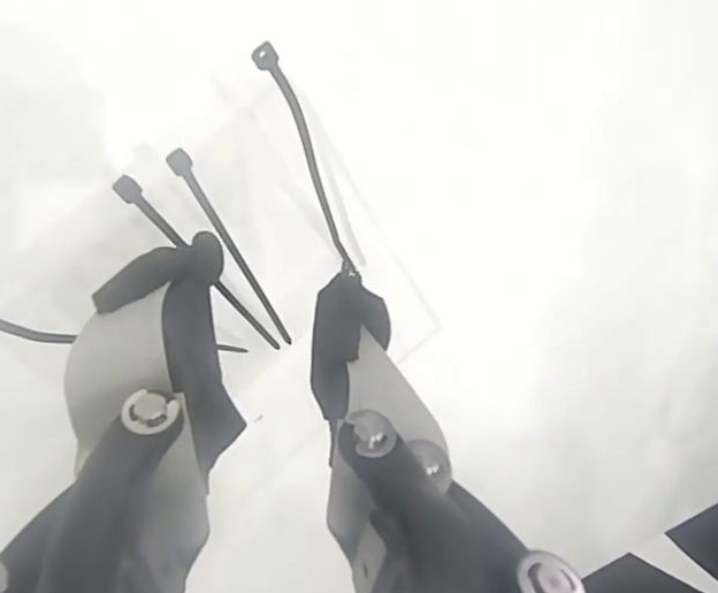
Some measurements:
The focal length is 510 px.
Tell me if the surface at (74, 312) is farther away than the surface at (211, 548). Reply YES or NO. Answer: NO
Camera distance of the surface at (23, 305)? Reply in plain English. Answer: About 14.4 centimetres from the camera.
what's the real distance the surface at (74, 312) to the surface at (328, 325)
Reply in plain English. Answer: Around 8.9 centimetres, point to point.
